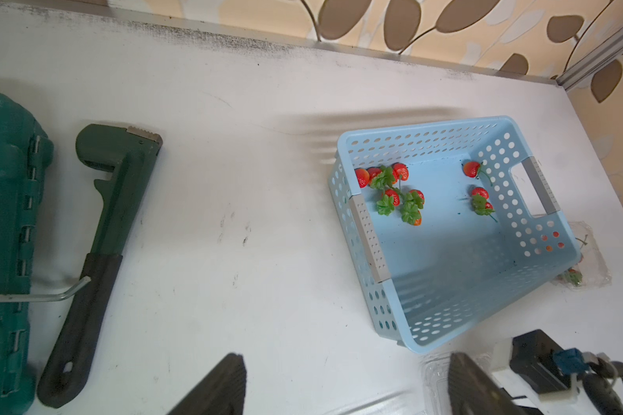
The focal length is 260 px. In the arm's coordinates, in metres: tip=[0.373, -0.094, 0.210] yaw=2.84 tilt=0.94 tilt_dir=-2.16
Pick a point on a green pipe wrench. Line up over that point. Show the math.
Green pipe wrench: pixel (116, 150)
Going straight down, the gripper lands at: (276, 349)
Error right in the picture ≈ -0.168 m
Error up in the picture ≈ 0.163 m
Picture right, in the arm's axes = (cos(yaw), sin(yaw)) = (cos(2.84), sin(2.84)) = (-0.955, 0.297)
Picture up, in the arm's axes = (-sin(yaw), cos(yaw)) = (-0.297, -0.955)
Move = error right · picture right + error up · picture up = -0.168 · (-0.955, 0.297) + 0.163 · (-0.297, -0.955) = (0.112, -0.206) m
Goal = tip + move = (0.373, -0.094) + (0.112, -0.206) = (0.485, -0.300) m
Distance to move = √(0.112² + (-0.206)²) = 0.234 m
Already lined up (within 0.02 m)? 0.234 ≥ 0.02, so no
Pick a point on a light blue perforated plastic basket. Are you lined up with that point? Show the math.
Light blue perforated plastic basket: pixel (441, 272)
Going straight down, the gripper lands at: (276, 349)
Error right in the picture ≈ 0.209 m
Error up in the picture ≈ 0.085 m
Picture right, in the arm's axes = (cos(yaw), sin(yaw)) = (cos(2.84), sin(2.84)) = (-0.955, 0.297)
Picture up, in the arm's axes = (-sin(yaw), cos(yaw)) = (-0.297, -0.955)
Move = error right · picture right + error up · picture up = 0.209 · (-0.955, 0.297) + 0.085 · (-0.297, -0.955) = (-0.225, -0.019) m
Goal = tip + move = (0.373, -0.094) + (-0.225, -0.019) = (0.148, -0.113) m
Distance to move = √((-0.225)² + (-0.019)²) = 0.226 m
Lined up (within 0.02 m)? 0.226 ≥ 0.02, so no
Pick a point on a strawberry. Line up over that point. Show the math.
Strawberry: pixel (399, 168)
Going straight down, the gripper lands at: (276, 349)
Error right in the picture ≈ 0.143 m
Error up in the picture ≈ 0.213 m
Picture right, in the arm's axes = (cos(yaw), sin(yaw)) = (cos(2.84), sin(2.84)) = (-0.955, 0.297)
Picture up, in the arm's axes = (-sin(yaw), cos(yaw)) = (-0.297, -0.955)
Move = error right · picture right + error up · picture up = 0.143 · (-0.955, 0.297) + 0.213 · (-0.297, -0.955) = (-0.200, -0.161) m
Goal = tip + move = (0.373, -0.094) + (-0.200, -0.161) = (0.173, -0.255) m
Distance to move = √((-0.200)² + (-0.161)²) = 0.257 m
Already lined up (within 0.02 m)? 0.257 ≥ 0.02, so no
